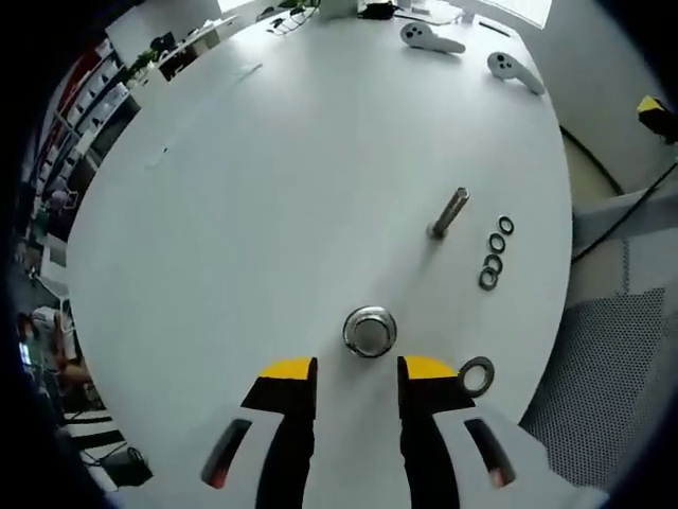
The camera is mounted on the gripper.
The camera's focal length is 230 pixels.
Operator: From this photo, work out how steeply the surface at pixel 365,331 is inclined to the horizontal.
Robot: 7°
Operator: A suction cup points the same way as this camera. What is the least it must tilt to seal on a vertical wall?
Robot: 72°
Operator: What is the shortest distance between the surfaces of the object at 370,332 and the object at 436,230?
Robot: 7.1 centimeters
